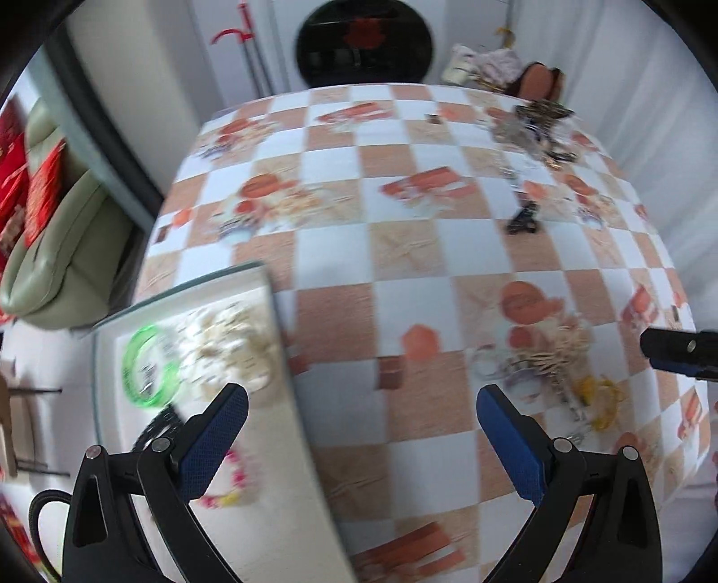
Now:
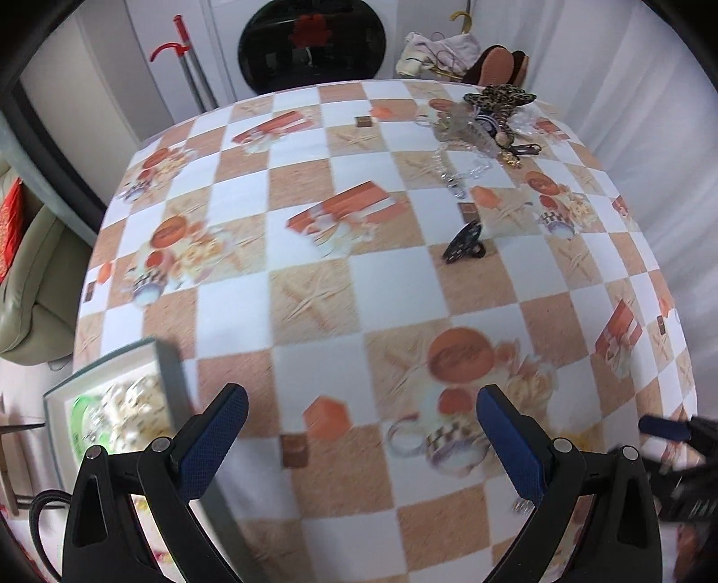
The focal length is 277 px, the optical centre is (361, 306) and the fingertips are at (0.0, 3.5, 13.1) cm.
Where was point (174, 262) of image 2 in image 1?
[268, 210]
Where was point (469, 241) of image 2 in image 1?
[525, 220]
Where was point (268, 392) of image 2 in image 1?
[368, 318]
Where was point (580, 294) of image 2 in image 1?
[608, 273]
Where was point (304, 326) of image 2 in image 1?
[401, 267]
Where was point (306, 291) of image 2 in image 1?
[401, 241]
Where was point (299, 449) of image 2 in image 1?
[395, 370]
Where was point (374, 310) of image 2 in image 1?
[457, 260]
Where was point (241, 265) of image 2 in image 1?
[341, 216]
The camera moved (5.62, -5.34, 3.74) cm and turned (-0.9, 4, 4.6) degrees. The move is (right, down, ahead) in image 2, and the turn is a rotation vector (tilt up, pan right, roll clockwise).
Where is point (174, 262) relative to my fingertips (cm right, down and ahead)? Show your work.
In image 1: (268, 210)
Lens distortion: too large to triangulate
Depth by eye ~ 21.8 cm
Right of the camera ~ -17.9 cm
Down from the camera ~ -4.2 cm
From the fingertips = (right, down, depth) - fingertips = (-17.9, -4.2, 21.8) - (0.0, 3.5, 13.1) = (-17.9, -7.7, 8.7) cm
Would the fingertips close on that exact spot? no
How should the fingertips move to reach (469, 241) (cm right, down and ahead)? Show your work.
In image 1: (525, 220)
Lens distortion: too large to triangulate
Depth by eye ~ 20.7 cm
Right of the camera ~ 8.7 cm
Down from the camera ~ -5.2 cm
From the fingertips = (right, down, depth) - fingertips = (8.7, -5.2, 20.7) - (0.0, 3.5, 13.1) = (8.7, -8.7, 7.6) cm
Would the fingertips close on that exact spot? no
